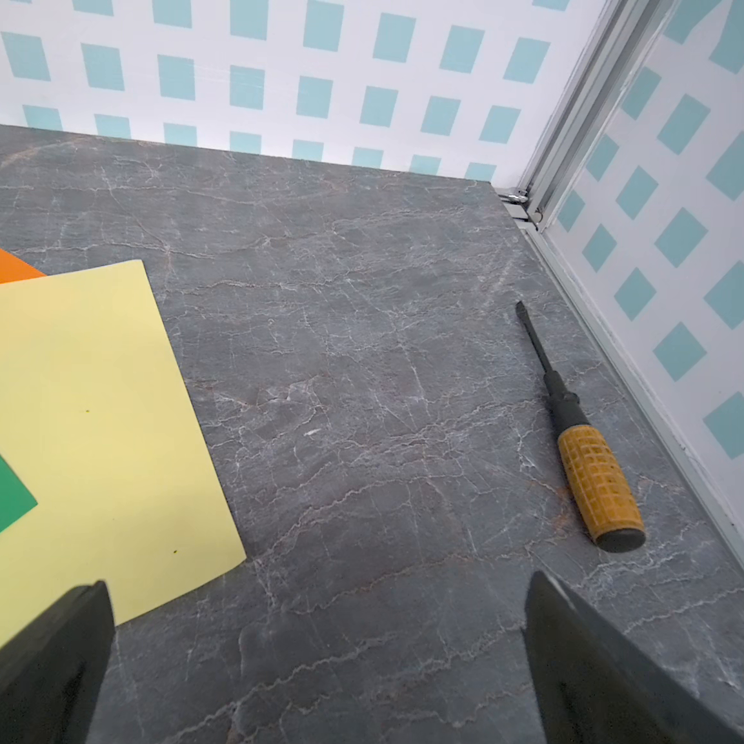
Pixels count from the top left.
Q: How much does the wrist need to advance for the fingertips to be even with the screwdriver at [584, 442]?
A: It's 12.2 cm.
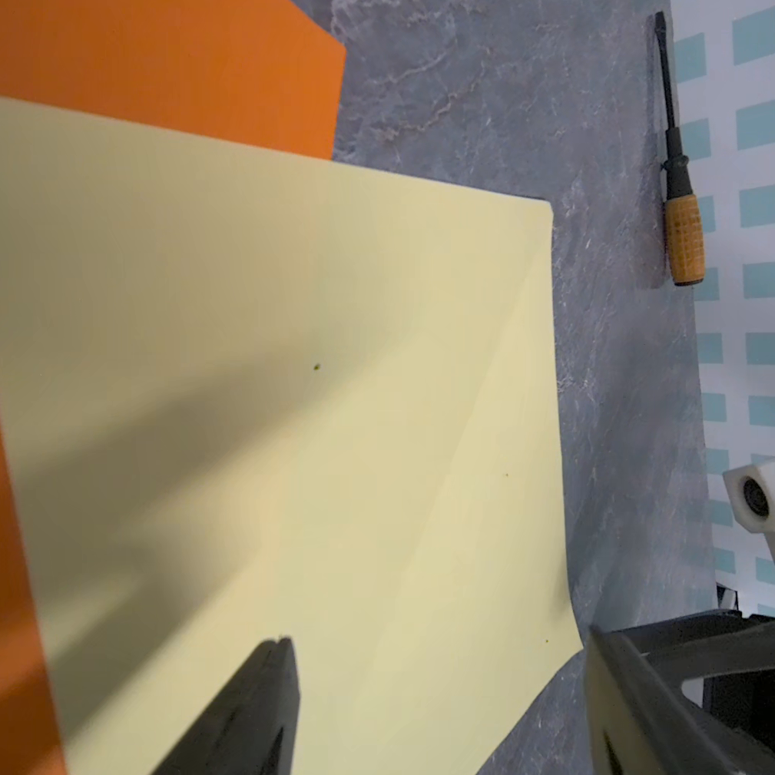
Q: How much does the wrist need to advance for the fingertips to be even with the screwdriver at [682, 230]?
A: It's 28.6 cm.
